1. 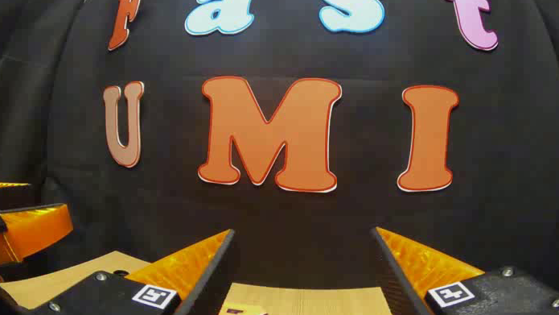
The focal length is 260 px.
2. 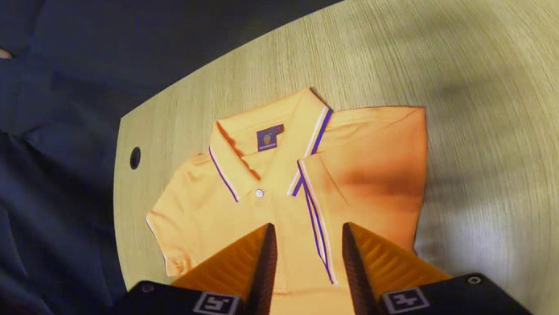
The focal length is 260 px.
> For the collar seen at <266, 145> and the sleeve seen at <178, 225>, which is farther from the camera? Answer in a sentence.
Comparing how far the collar seen at <266, 145> and the sleeve seen at <178, 225> are from the camera, the farther is the sleeve.
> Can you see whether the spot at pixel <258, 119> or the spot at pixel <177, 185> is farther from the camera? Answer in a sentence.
Of the spot at pixel <258, 119> and the spot at pixel <177, 185>, the one with the larger depth is the spot at pixel <177, 185>.
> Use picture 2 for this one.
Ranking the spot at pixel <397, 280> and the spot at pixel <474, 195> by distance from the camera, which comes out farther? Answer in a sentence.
Depth comparison of the spot at pixel <397, 280> and the spot at pixel <474, 195>: the farther is the spot at pixel <474, 195>.
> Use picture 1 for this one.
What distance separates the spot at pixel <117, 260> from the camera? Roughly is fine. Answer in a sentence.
Looking through the camera, the spot at pixel <117, 260> is about 0.70 m away.
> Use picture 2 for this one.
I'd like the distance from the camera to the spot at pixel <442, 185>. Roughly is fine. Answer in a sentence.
The distance between the lens and the spot at pixel <442, 185> is 0.19 m.
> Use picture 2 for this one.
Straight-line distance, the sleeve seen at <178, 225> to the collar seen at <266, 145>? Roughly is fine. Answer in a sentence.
As the crow flies, the sleeve seen at <178, 225> to the collar seen at <266, 145> is 0.22 m.
